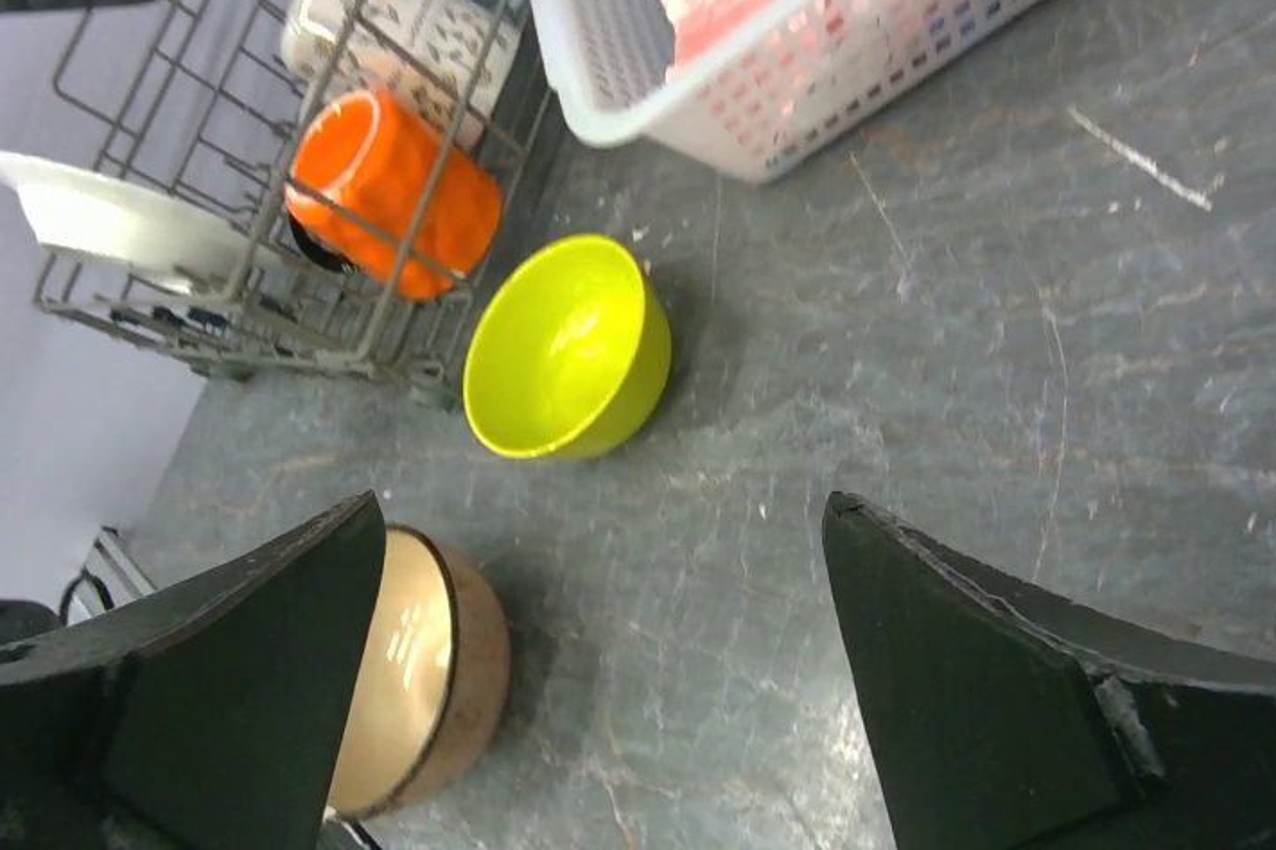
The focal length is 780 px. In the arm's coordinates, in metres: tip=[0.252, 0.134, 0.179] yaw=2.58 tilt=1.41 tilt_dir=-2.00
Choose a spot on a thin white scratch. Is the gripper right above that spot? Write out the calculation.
Thin white scratch: pixel (1113, 142)
Spot straight below the gripper: (901, 648)
Gap right in the picture ~ 0.110 m
Gap up in the picture ~ 0.169 m
Picture right, in the arm's axes = (cos(yaw), sin(yaw)) = (cos(2.58), sin(2.58)) = (-0.846, 0.533)
Picture up, in the arm's axes = (-sin(yaw), cos(yaw)) = (-0.533, -0.846)
Move = gap right * picture right + gap up * picture up = 0.110 * (-0.846, 0.533) + 0.169 * (-0.533, -0.846) = (-0.183, -0.084) m
Target = tip + move = (0.252, 0.134) + (-0.183, -0.084) = (0.069, 0.050) m
Length of the move = sqrt((-0.183)**2 + (-0.084)**2) = 0.201 m
Lined up (within 0.02 m)? 0.201 >= 0.02, so no
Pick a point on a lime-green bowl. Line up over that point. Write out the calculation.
Lime-green bowl: pixel (568, 357)
Spot straight below the gripper: (901, 648)
Gap right in the picture ~ -0.145 m
Gap up in the picture ~ 0.166 m
Picture right, in the arm's axes = (cos(yaw), sin(yaw)) = (cos(2.58), sin(2.58)) = (-0.846, 0.533)
Picture up, in the arm's axes = (-sin(yaw), cos(yaw)) = (-0.533, -0.846)
Move = gap right * picture right + gap up * picture up = -0.145 * (-0.846, 0.533) + 0.166 * (-0.533, -0.846) = (0.034, -0.218) m
Target = tip + move = (0.252, 0.134) + (0.034, -0.218) = (0.286, -0.084) m
Length of the move = sqrt(0.034**2 + (-0.218)**2) = 0.221 m
Lined up before the move (within 0.02 m)? 0.221 >= 0.02, so no
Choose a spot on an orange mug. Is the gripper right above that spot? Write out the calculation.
Orange mug: pixel (368, 151)
Spot straight below the gripper: (901, 648)
Gap right in the picture ~ -0.178 m
Gap up in the picture ~ 0.239 m
Picture right, in the arm's axes = (cos(yaw), sin(yaw)) = (cos(2.58), sin(2.58)) = (-0.846, 0.533)
Picture up, in the arm's axes = (-sin(yaw), cos(yaw)) = (-0.533, -0.846)
Move = gap right * picture right + gap up * picture up = -0.178 * (-0.846, 0.533) + 0.239 * (-0.533, -0.846) = (0.023, -0.297) m
Target = tip + move = (0.252, 0.134) + (0.023, -0.297) = (0.275, -0.163) m
Length of the move = sqrt(0.023**2 + (-0.297)**2) = 0.298 m
Lined up (within 0.02 m)? 0.298 >= 0.02, so no
